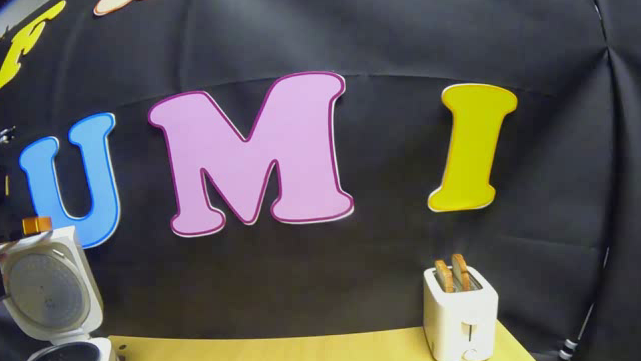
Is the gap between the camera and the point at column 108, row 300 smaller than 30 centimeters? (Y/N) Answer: N
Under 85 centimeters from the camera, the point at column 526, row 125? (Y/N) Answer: Y
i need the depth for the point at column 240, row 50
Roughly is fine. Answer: 54 centimeters
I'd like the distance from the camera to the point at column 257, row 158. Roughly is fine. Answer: 57 centimeters
